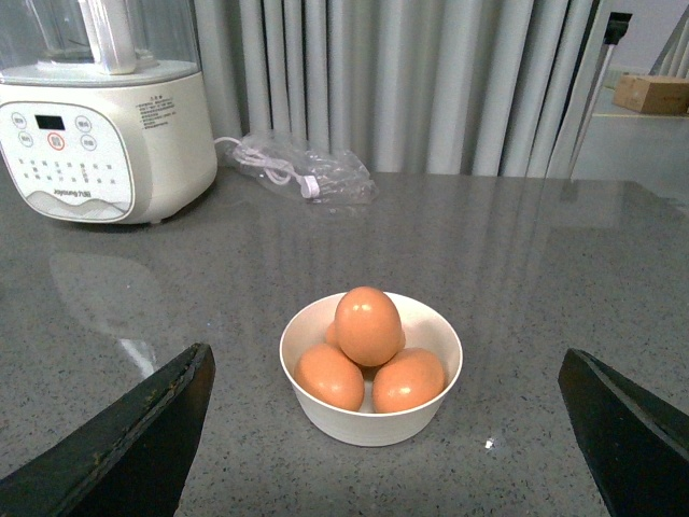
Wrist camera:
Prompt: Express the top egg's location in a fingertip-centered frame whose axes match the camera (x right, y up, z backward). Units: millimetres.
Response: (6, -10, -160)

